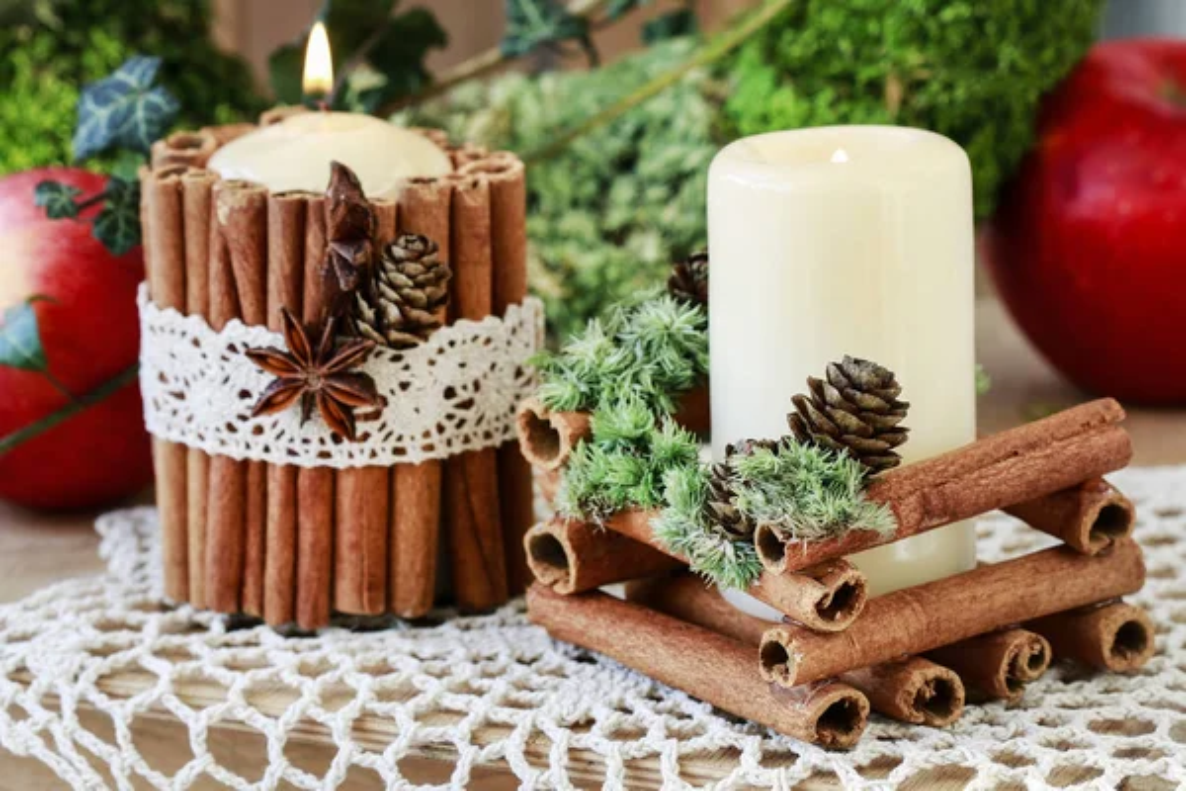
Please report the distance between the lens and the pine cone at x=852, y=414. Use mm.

Roughly 440 millimetres.

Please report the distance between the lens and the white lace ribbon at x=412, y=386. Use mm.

Roughly 513 millimetres.

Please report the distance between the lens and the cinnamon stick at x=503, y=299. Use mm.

Roughly 530 millimetres.

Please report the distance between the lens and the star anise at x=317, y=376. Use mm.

Roughly 503 millimetres.

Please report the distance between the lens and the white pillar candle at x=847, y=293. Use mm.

Roughly 460 millimetres.

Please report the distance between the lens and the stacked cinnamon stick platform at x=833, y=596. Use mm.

Roughly 447 millimetres.

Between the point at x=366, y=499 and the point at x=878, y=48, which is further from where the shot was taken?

My answer is the point at x=878, y=48.

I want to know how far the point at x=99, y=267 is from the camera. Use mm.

It's 590 millimetres away.

